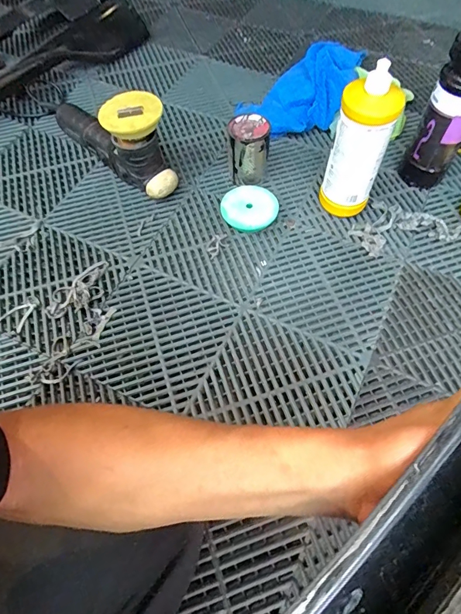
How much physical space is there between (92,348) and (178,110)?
1.871 feet

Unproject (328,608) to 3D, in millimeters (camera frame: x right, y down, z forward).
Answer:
(46, 143, 190)

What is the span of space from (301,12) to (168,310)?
98.7 centimetres

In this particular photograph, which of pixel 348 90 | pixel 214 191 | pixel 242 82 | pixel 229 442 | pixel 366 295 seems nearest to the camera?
pixel 229 442

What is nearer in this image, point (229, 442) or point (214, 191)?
point (229, 442)

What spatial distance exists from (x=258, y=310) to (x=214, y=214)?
0.22 m

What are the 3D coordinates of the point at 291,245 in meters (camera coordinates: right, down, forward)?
(0.104, -0.104, 0.681)

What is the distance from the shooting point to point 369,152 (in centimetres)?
59.2

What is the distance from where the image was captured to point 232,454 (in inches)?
9.85

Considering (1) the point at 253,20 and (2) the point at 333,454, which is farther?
(1) the point at 253,20

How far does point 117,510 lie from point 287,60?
104.0 centimetres

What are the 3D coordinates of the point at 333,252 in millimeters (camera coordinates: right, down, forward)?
(172, -91, 670)

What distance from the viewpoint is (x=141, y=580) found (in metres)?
0.34

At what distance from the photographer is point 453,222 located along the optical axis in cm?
69.3

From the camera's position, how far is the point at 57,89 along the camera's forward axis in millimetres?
910

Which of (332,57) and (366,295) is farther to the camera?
(332,57)

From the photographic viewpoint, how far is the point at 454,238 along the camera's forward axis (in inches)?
26.52

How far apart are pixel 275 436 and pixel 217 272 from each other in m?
0.43

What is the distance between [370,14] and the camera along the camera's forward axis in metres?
1.10

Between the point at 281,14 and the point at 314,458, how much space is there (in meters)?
1.22

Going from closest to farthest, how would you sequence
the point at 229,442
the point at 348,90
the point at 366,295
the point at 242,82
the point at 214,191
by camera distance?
1. the point at 229,442
2. the point at 348,90
3. the point at 366,295
4. the point at 214,191
5. the point at 242,82

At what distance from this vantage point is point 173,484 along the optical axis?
0.836 feet

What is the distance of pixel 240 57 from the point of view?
0.95 m
